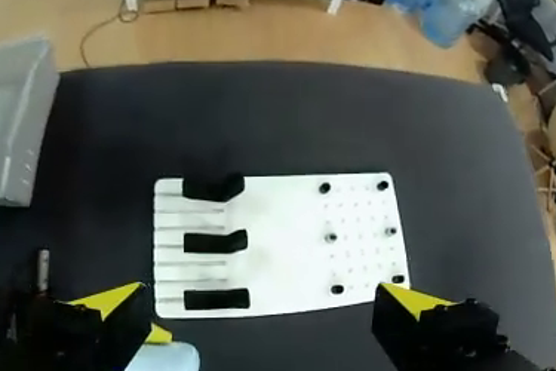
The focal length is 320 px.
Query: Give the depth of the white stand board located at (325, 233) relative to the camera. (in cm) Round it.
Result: 36
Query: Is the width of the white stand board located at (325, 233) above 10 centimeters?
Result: yes
